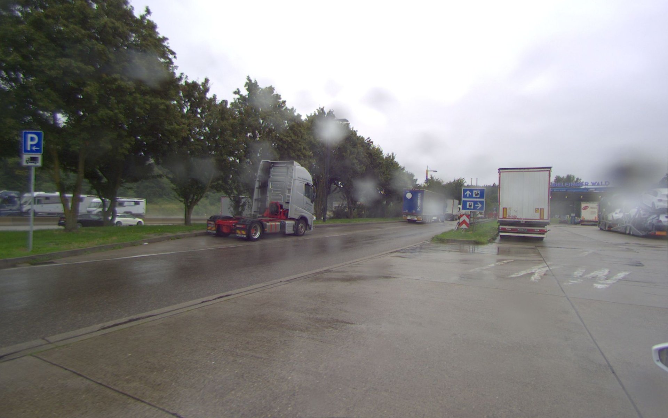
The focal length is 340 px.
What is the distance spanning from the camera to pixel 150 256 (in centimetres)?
979

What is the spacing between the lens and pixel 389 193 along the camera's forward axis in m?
50.3

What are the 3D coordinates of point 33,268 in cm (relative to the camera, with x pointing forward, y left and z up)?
(761, 674, -121)

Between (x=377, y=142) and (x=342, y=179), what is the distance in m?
17.5

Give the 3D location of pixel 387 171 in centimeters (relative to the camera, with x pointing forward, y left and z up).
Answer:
(4699, -698, 522)

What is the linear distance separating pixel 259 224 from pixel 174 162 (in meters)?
6.79

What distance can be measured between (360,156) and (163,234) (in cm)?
2303

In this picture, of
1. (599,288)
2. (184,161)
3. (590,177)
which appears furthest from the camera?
(590,177)

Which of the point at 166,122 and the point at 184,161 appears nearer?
the point at 166,122

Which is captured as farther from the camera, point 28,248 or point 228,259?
point 228,259

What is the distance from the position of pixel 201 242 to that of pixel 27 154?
5.73m

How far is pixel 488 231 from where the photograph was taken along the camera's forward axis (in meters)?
22.5

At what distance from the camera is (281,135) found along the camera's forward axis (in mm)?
21626

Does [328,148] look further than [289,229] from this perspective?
Yes

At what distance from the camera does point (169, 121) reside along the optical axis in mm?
14813

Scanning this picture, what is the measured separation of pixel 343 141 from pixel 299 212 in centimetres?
1408

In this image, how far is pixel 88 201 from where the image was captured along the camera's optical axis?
5125cm

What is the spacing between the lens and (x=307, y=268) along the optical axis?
8.36 metres

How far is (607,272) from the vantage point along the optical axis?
8.65m

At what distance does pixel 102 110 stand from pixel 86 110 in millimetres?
655

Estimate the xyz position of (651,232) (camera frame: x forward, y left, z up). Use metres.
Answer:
(25.25, -23.19, -1.50)

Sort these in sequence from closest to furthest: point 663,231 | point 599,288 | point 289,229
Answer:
1. point 599,288
2. point 289,229
3. point 663,231

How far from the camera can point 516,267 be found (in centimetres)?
908
